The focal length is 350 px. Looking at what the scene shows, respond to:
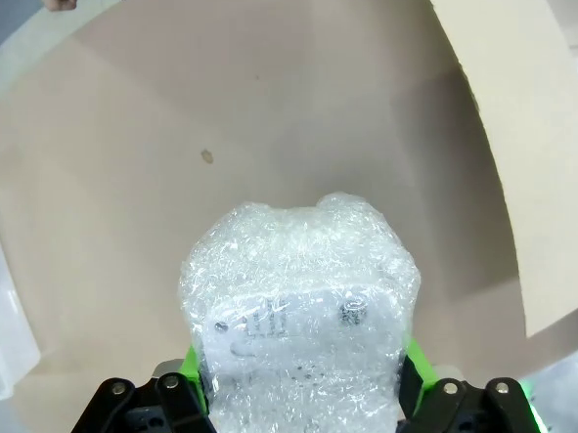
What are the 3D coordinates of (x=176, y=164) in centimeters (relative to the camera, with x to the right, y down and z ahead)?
(-12.1, -5.6, 36.6)

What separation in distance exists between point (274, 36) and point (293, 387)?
334 mm

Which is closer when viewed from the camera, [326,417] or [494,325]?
[326,417]

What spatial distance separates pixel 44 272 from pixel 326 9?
0.490 meters

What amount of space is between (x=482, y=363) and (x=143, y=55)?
1.732 feet

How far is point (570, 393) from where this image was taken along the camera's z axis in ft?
1.283

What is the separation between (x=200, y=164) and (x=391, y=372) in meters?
0.302

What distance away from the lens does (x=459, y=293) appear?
1.106 feet

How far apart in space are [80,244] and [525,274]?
0.470 meters

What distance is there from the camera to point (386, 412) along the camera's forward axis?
114mm

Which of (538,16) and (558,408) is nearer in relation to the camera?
(538,16)

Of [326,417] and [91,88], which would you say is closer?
[326,417]

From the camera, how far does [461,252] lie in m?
0.333

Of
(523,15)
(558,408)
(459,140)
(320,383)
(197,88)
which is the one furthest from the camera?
(558,408)

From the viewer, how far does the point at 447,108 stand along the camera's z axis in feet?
1.050

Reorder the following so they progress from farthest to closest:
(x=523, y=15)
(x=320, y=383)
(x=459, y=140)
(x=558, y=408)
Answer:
(x=558, y=408) > (x=459, y=140) > (x=523, y=15) > (x=320, y=383)

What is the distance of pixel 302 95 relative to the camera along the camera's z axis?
0.339 meters

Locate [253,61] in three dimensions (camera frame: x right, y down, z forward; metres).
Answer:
(-0.036, -0.161, 0.342)

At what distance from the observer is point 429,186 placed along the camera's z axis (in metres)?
0.331

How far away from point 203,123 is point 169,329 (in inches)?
9.46

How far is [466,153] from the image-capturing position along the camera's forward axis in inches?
12.68

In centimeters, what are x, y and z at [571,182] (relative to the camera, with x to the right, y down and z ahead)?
(20.9, -2.7, 20.2)

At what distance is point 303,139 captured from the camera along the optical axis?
344mm
